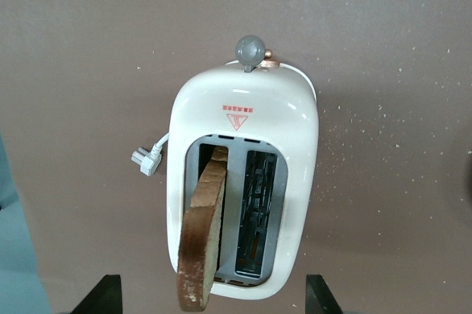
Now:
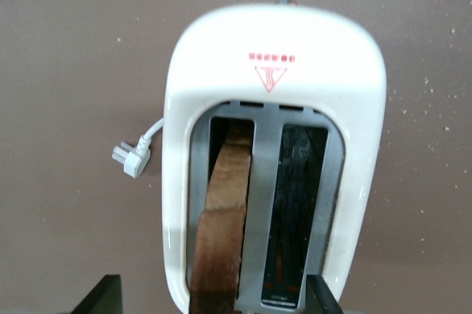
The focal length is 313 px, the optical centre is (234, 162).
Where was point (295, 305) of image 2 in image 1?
[259, 275]
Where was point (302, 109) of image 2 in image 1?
[259, 141]
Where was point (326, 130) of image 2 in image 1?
[276, 155]
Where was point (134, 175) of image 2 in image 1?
[148, 174]
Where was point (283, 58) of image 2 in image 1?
[245, 109]
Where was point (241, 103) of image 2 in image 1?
[219, 136]
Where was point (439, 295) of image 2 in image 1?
[394, 280]
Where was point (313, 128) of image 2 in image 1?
[268, 153]
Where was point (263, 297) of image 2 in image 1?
[237, 269]
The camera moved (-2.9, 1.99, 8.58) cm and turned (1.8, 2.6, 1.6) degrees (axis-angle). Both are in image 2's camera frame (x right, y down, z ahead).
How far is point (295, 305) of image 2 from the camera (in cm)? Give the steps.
Match in image 1: (259, 275)
Lens distortion: small
With the camera's turn undone = (259, 275) rotated by (-1.8, -2.6, -1.6) degrees = (248, 285)
Shift in x = 248 - 295 = -47 px
Pixels from centre = 248 - 234 = 14 px
Depth = (focal length * move right - pixels from centre * move ahead) / shift = (313 * (-2.9) - 14 * 8.58) / (-47) = (-907.7 - 120.12) / (-47) = -1027.82 / (-47) = 21.9 cm
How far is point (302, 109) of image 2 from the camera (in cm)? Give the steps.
Match in image 1: (259, 141)
Lens distortion: small
With the camera's turn undone = (259, 141) rotated by (-1.8, -2.6, -1.6) degrees = (244, 150)
Shift in x = 244 - 302 = -58 px
Pixels from centre = 244 - 234 = 10 px
Depth = (focal length * move right - pixels from centre * move ahead) / shift = (313 * (-2.9) - 10 * 8.58) / (-58) = (-907.7 - 85.8) / (-58) = -993.5 / (-58) = 17.1 cm
